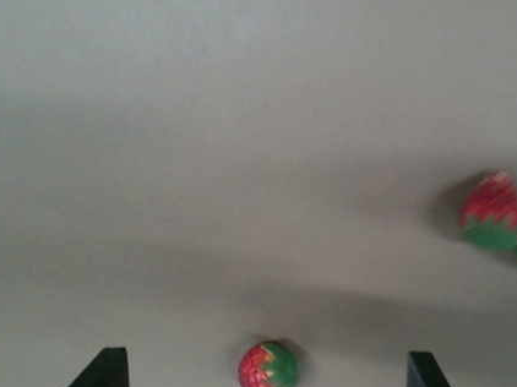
- For the fingers to point straight at the strawberry seen at column 494, row 222, how much horizontal and vertical travel is needed (centimeters)? Answer in JSON. Count right and down as positive.
- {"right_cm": 9.6, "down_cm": -3.9}
- Along the approach axis only, how far from the fingertips to the strawberry seen at column 494, row 222 (centimeters)? Answer in JSON.
- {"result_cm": 5.0}
